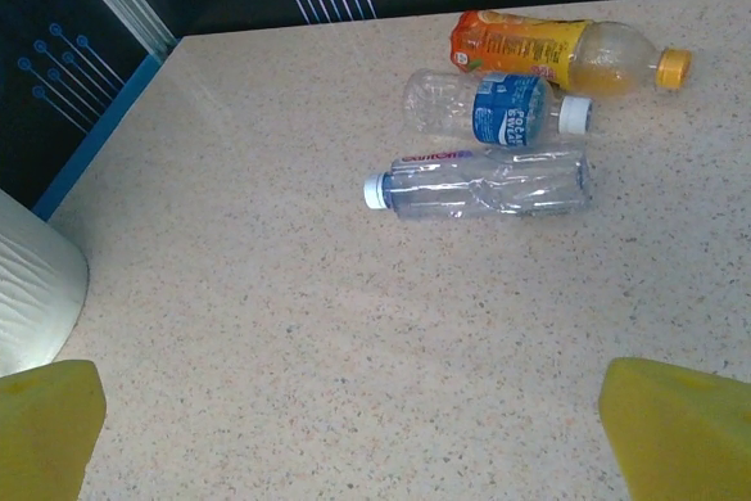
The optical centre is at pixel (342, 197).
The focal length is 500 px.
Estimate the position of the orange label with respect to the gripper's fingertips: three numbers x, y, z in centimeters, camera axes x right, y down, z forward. (13.8, -18.2, 38.1)
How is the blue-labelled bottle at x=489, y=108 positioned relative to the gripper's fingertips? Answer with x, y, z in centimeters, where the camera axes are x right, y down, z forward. (12.3, -11.0, 33.1)
